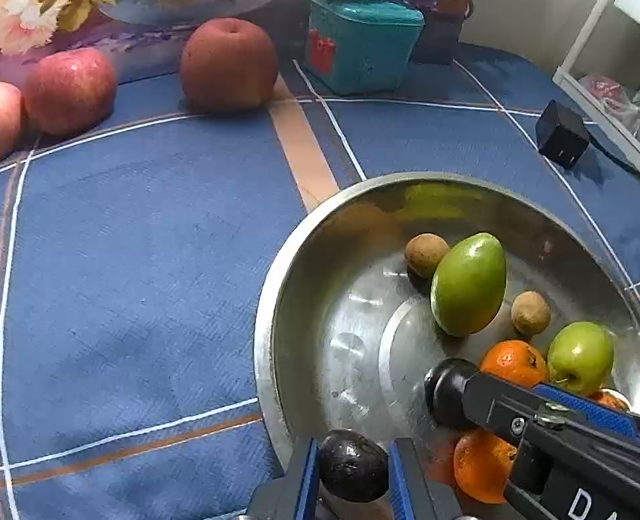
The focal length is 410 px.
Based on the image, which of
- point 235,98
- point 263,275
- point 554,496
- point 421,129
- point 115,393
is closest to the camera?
point 554,496

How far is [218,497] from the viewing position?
0.480 feet

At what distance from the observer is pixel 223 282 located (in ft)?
0.69

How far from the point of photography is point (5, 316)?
0.591ft

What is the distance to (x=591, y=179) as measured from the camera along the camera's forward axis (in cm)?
34.3

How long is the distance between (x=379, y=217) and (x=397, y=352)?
77mm

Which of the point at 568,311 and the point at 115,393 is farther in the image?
the point at 568,311

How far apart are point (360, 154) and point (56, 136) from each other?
24.3cm

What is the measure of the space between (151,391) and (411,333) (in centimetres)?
13.5

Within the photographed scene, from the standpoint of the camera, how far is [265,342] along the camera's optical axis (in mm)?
159

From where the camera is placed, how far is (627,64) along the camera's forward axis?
56.9cm

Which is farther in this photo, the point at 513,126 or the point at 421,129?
the point at 513,126

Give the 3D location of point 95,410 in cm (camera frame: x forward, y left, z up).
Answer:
(16.1, 10.7, -6.5)

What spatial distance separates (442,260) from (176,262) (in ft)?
0.46

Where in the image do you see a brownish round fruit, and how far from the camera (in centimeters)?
[227,65], 26.2 centimeters

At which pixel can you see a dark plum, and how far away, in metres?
[352,465], 0.109 metres

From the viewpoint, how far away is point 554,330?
0.733ft

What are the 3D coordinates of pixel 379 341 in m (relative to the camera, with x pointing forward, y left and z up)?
(0.203, -0.030, -0.041)

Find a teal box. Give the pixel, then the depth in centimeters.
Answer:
(362, 43), 29.9 centimeters

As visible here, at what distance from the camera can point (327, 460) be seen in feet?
0.37
